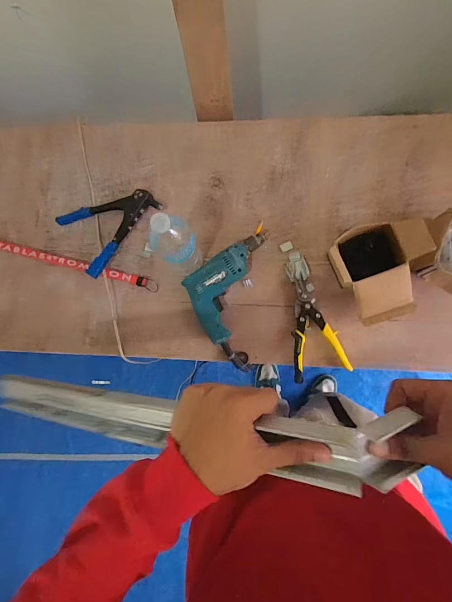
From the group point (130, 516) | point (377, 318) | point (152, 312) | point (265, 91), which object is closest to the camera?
point (130, 516)

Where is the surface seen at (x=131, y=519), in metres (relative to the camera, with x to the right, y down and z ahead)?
(-0.079, 0.184, 0.266)

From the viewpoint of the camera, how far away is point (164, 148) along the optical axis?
0.79 metres

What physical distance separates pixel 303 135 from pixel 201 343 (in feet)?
1.80

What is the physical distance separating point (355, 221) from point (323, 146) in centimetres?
19.3

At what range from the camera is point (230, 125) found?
0.79 metres

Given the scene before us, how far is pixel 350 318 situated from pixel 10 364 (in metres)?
0.72

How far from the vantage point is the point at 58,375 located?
2.231 ft

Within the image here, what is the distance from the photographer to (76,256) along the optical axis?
30.02 inches

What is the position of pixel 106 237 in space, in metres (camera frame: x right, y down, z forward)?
(-0.290, -0.154, 0.769)

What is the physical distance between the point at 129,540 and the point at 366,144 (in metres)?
0.84

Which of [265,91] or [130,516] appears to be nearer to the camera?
[130,516]

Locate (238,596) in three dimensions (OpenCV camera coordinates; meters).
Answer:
(0.012, 0.293, 0.312)

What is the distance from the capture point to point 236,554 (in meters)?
0.34

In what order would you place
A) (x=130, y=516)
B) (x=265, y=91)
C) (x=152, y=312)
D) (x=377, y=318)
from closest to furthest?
(x=130, y=516) < (x=377, y=318) < (x=152, y=312) < (x=265, y=91)

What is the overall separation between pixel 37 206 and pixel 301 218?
65.2 cm

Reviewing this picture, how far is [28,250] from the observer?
0.77m

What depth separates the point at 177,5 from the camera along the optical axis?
2.008 feet

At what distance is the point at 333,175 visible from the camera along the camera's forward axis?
29.06 inches

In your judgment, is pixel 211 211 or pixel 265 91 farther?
pixel 265 91

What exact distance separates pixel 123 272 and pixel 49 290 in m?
0.18

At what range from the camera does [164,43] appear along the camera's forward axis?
1003 mm

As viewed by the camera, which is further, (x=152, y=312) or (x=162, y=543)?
(x=152, y=312)
